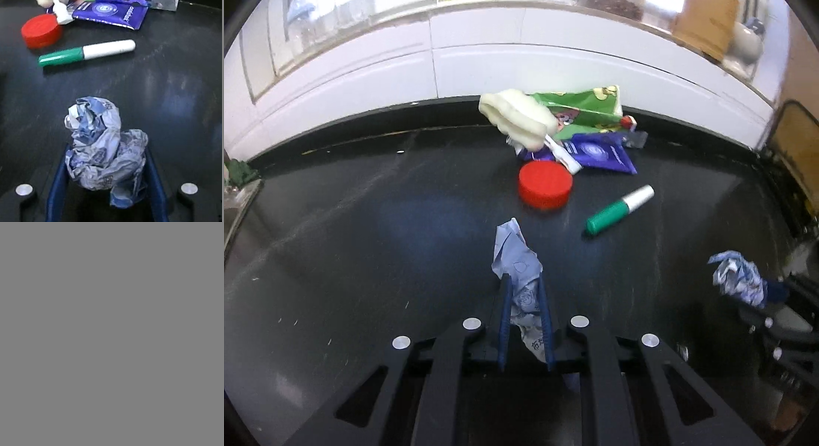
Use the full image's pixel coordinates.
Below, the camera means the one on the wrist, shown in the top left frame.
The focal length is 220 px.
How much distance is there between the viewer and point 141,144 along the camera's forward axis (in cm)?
10.7

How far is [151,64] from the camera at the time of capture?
0.684 feet

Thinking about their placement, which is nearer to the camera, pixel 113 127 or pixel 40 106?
pixel 113 127

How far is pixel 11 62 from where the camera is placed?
0.758 feet

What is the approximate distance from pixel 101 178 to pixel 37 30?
202 mm

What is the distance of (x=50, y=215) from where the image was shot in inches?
2.80

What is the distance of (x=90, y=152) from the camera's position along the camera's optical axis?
103 millimetres

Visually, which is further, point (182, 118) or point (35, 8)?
point (35, 8)

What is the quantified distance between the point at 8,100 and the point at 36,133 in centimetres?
5.3

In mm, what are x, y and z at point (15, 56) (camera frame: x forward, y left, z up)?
(236, 112, 63)

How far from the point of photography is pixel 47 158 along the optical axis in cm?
16.0

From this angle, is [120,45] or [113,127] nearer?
[113,127]

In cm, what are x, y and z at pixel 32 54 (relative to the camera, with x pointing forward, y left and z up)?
(23.4, 9.0, 6.4)

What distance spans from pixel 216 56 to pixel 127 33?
0.104 metres

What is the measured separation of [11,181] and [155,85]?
0.145m

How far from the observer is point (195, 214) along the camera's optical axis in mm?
65

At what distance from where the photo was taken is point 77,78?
0.206 m
